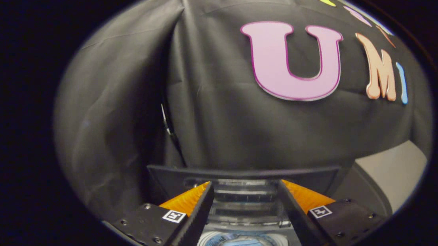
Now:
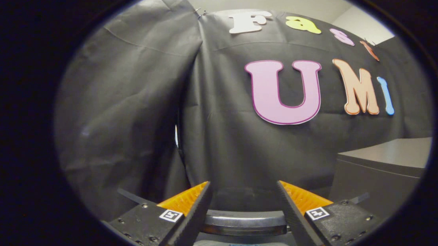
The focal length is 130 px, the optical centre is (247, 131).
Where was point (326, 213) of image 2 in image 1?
on the gripper
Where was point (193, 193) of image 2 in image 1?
on the gripper
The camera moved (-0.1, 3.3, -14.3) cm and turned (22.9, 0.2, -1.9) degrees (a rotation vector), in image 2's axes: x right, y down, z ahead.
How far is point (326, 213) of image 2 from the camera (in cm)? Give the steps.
Same point in image 1: it moves with the camera, so can't triangulate
Depth ≈ 5.6 cm
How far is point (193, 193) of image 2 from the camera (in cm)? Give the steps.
Same point in image 1: it moves with the camera, so can't triangulate
Depth ≈ 10.8 cm
